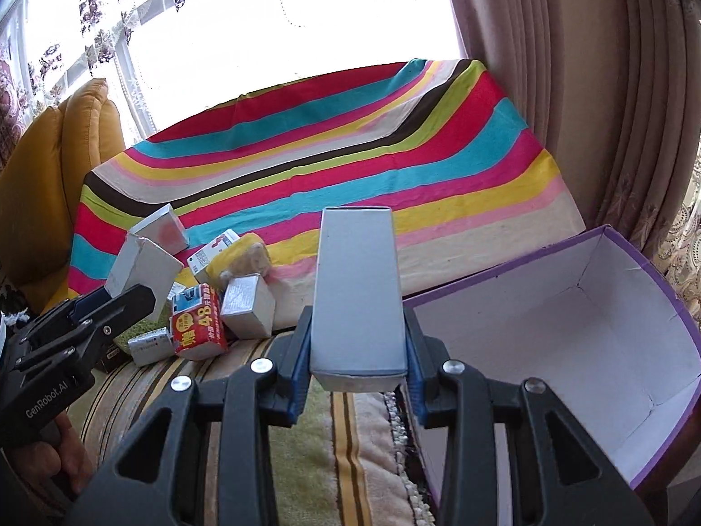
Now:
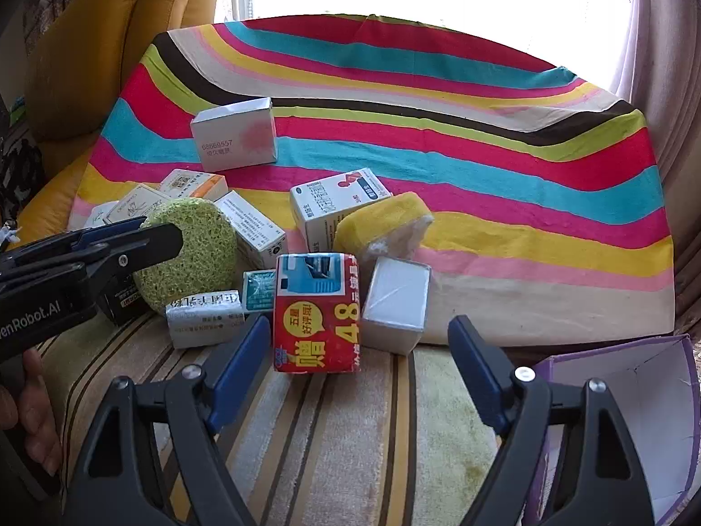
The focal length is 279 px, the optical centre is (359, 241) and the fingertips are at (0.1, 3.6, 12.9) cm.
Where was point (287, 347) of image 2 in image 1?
[179, 338]
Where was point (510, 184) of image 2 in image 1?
[361, 188]
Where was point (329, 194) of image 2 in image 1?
[206, 255]
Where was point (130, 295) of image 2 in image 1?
[112, 351]
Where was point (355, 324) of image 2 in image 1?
[207, 316]
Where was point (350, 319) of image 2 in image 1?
[205, 314]
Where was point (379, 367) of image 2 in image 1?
[245, 345]
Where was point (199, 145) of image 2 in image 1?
[137, 251]
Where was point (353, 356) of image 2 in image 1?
[207, 332]
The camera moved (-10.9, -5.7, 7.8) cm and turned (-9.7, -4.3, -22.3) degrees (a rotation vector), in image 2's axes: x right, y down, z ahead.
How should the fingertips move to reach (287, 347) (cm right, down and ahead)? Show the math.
Match in image 1: (179, 338)
Lens distortion: noticeable, but triangulation still works here
Corrected for the turn = (179, 338) rotated by (9.7, 4.3, 22.3) degrees = (198, 220)
Parallax in y = 220 - 347 = -127 px
Pixels from centre = 220 - 241 = -21 px
Depth = (focal length * move down - pixels from centre * move ahead) / parallax = (279 * (-5.7) - (-21) * 7.8) / (-127) = (-1590.3 - (-163.8)) / (-127) = -1426.5 / (-127) = 11.2 cm
Right of the camera: about -3.2 cm
Down from the camera: about 4.6 cm
Offset = (right, down, depth) - fingertips = (-3.2, 4.6, 11.2) - (0.1, 3.6, 12.9) = (-3.3, 1.0, -1.7) cm
Would the fingertips close on that exact spot? maybe
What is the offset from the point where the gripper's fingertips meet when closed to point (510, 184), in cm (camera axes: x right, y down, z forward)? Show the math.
Match in image 1: (361, 188)
Lens distortion: too large to triangulate
Depth: about 29.3 cm
Right of the camera: about 18.0 cm
Down from the camera: about -6.8 cm
Offset = (right, down, depth) - fingertips = (18.0, -6.8, 29.3) - (0.1, 3.6, 12.9) = (17.9, -10.4, 16.4) cm
Would the fingertips close on that exact spot? no
